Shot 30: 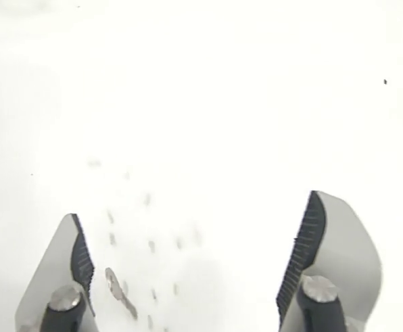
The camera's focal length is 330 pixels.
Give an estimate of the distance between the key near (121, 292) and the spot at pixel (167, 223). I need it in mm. About 52 millimeters.
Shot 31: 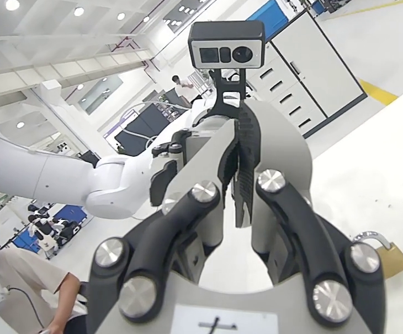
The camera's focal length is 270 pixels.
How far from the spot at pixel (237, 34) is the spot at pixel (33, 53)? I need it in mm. About 6286 millimeters.
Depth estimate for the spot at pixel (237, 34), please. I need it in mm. The depth is 213 millimeters.
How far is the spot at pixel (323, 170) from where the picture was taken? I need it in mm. The depth is 509 millimeters.
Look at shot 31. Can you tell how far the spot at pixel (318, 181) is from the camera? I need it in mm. Estimated at 499 millimeters.
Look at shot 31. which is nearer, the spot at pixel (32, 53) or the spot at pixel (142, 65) The spot at pixel (32, 53) sits closer.
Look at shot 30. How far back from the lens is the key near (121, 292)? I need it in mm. It's 183 millimeters away.
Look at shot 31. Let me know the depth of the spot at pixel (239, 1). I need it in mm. Roughly 5850 millimeters.
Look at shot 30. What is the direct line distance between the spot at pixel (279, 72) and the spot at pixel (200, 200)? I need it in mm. Straight line: 131 millimeters.
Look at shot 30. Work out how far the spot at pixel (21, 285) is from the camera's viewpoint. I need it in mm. That's 168 millimeters.
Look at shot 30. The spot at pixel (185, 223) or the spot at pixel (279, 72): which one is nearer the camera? It's the spot at pixel (185, 223).
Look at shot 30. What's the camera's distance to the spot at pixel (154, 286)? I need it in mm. I'd estimate 190 millimeters.
